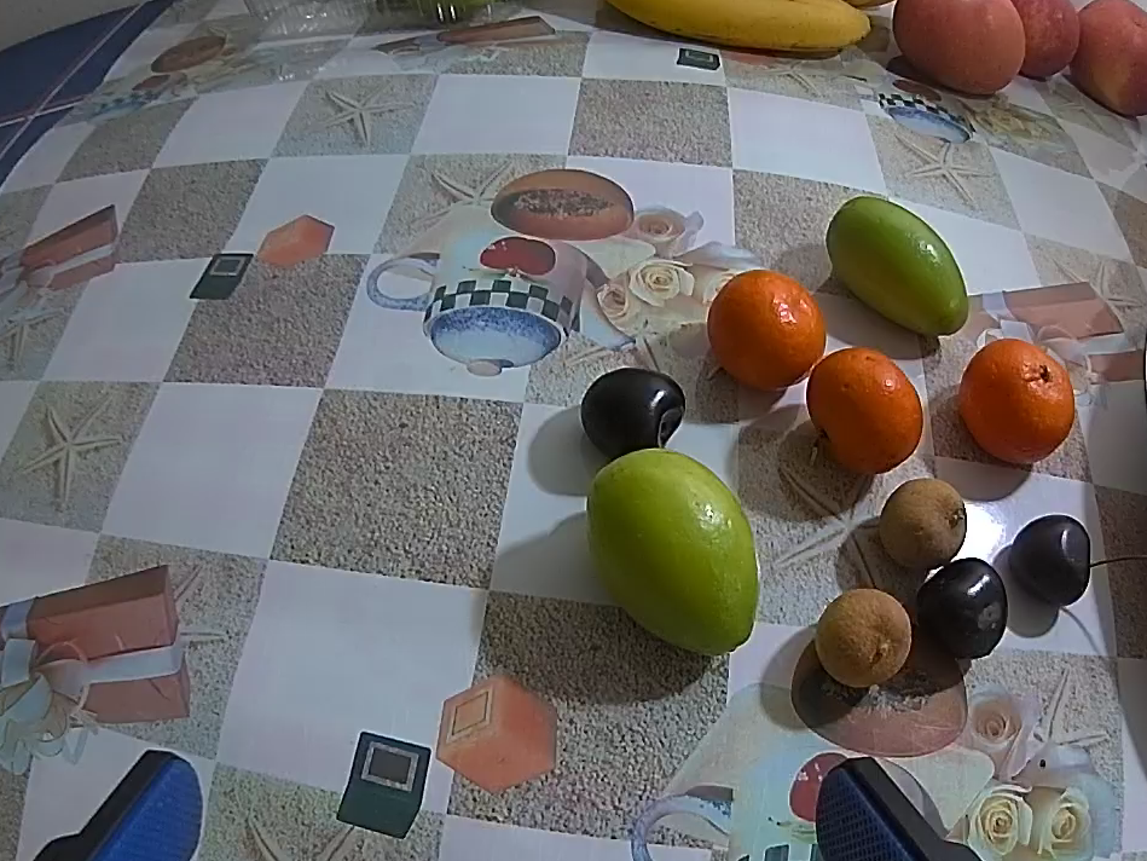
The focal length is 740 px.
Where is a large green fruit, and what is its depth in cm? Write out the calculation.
Location: (673, 553)
Edge pixels: (652, 448), (693, 651)
Span in pixels = sqrt((693 - 652)^2 + (651 - 448)^2) = 207 px
Actual span ≈ 4.9 cm
Distance = focal length * actual span / span in pixels = 740 * 4.9 / 207 = 17.5 cm
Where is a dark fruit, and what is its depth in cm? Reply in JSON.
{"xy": [962, 602], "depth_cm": 16.5}
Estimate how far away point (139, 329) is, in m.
0.257
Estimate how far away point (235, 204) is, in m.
0.280
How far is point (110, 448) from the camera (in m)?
0.235
